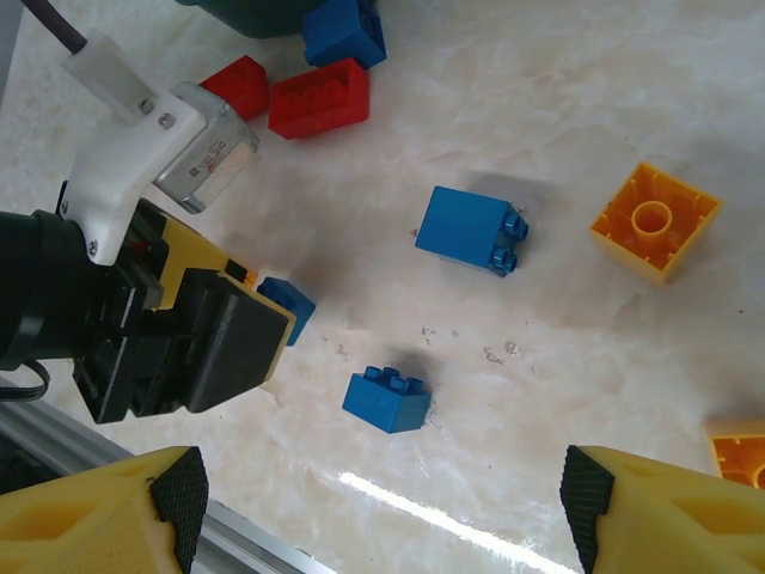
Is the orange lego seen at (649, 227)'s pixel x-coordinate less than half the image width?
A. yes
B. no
B
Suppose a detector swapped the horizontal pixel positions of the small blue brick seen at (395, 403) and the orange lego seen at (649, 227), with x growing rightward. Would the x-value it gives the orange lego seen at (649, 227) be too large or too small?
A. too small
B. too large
A
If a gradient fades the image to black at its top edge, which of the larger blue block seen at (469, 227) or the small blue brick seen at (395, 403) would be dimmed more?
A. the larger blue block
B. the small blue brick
A
